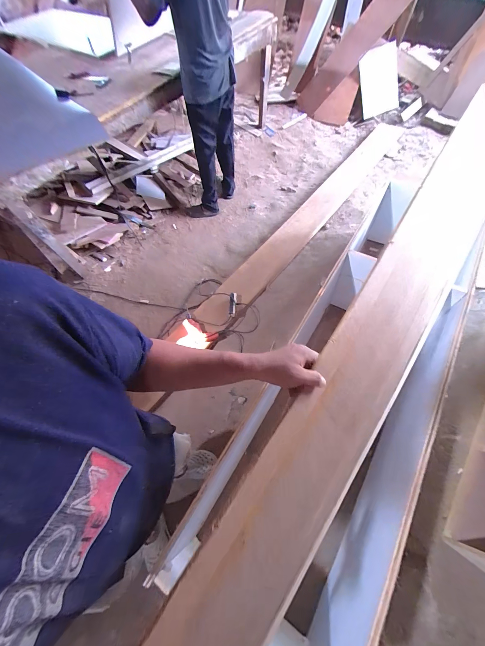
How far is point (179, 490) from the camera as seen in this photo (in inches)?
51.74

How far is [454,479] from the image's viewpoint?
125.6 cm

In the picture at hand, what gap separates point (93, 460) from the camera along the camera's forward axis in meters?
0.274

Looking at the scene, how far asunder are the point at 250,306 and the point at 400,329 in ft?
3.557

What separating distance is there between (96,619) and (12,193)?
1.978 meters

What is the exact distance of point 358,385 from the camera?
0.623 m

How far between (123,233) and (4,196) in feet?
2.790

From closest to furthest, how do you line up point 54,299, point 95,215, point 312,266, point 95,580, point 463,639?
1. point 54,299
2. point 95,580
3. point 463,639
4. point 312,266
5. point 95,215

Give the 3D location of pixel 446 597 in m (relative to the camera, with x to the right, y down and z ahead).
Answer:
(0.844, 1.137, 1.066)

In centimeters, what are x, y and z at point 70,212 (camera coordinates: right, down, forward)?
(-147.6, -95.1, 221.2)

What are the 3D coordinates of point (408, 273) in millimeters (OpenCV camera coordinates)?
(498, -149, 772)

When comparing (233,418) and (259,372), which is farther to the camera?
(233,418)

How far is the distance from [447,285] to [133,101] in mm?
2161

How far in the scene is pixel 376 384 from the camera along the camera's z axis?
0.708 m

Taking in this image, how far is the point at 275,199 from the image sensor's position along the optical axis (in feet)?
8.230

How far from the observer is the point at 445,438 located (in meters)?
1.349

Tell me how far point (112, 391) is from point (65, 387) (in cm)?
8.8

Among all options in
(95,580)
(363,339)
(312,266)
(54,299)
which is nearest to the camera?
(54,299)

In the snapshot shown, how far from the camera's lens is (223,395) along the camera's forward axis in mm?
1537

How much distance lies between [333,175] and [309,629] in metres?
3.062

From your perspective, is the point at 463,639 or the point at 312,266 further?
the point at 312,266

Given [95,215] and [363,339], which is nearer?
[363,339]

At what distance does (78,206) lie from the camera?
2.224 meters
